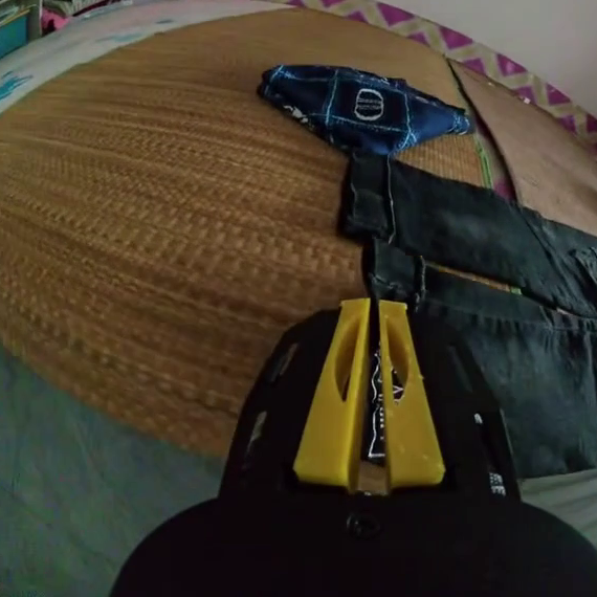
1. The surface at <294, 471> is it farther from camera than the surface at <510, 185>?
no
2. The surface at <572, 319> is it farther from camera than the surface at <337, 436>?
yes
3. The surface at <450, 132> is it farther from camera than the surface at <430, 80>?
no
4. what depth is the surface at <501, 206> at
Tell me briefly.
Depth: 0.371 m.
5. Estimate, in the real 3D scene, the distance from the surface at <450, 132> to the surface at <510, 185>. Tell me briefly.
approx 0.168 m
